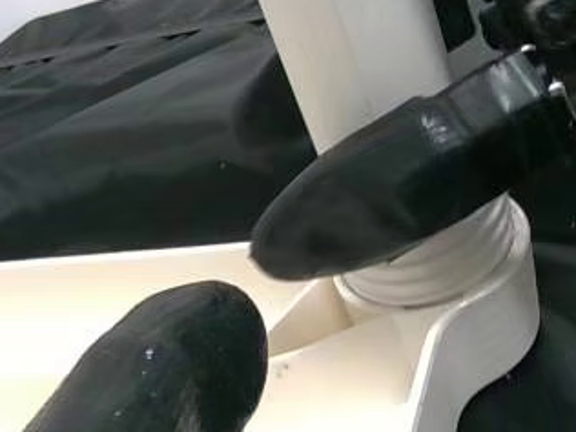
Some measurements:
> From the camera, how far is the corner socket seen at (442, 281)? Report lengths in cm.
About 19 centimetres from the camera.
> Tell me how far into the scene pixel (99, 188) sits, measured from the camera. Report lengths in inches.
Maybe 14 inches.
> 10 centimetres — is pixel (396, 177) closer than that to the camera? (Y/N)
N
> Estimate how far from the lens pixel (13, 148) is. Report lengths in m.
About 0.42 metres from the camera.
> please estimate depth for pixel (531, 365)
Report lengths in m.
0.20 metres, roughly.
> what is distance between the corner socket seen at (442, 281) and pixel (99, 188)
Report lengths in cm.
Around 22 centimetres, point to point.
